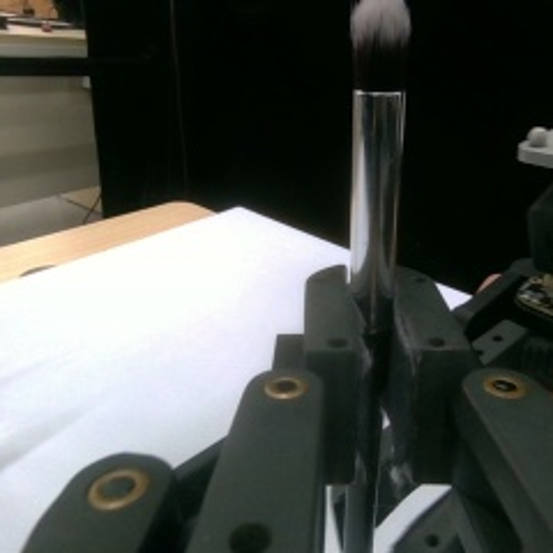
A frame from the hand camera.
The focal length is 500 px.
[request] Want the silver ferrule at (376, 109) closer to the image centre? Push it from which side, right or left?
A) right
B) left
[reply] A
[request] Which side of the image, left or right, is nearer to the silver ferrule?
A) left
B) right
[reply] B
